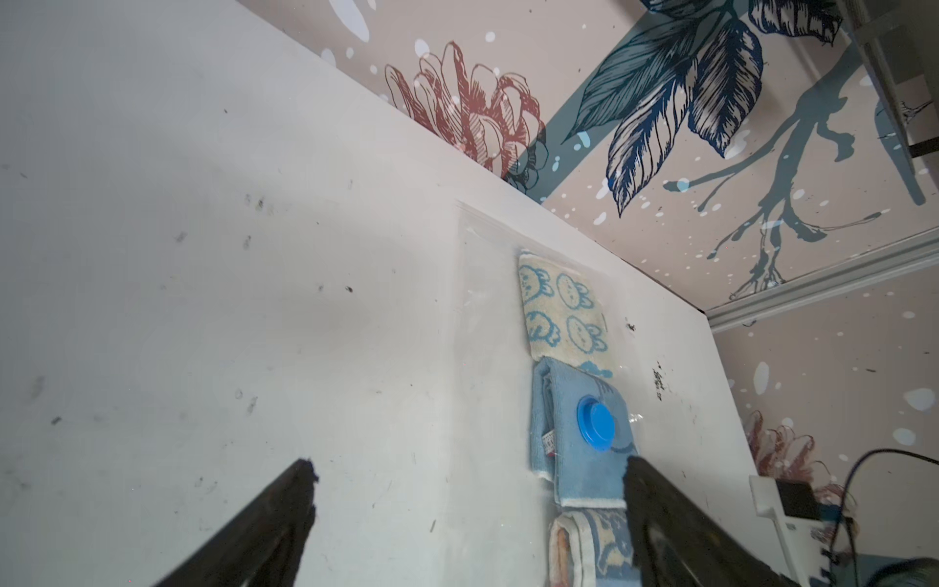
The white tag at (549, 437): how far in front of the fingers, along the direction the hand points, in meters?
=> Approx. 0.169 meters.
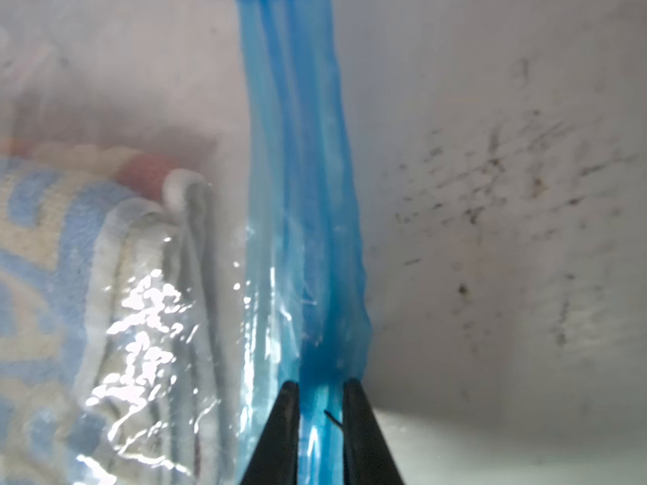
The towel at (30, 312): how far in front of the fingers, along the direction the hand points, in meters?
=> Approx. 0.013 meters.
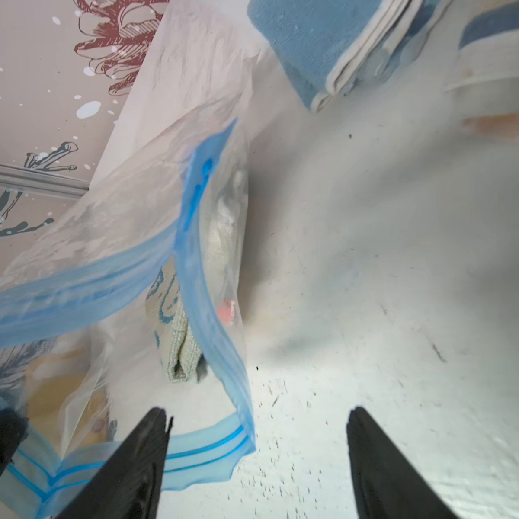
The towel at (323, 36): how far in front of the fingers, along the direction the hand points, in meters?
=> Approx. 0.142 meters.
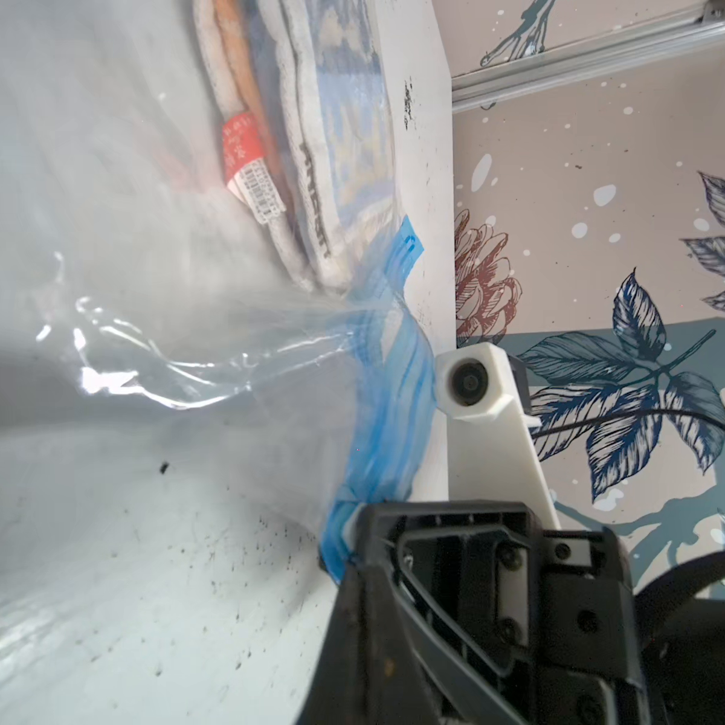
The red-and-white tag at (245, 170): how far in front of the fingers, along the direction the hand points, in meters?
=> Approx. 0.111 meters.
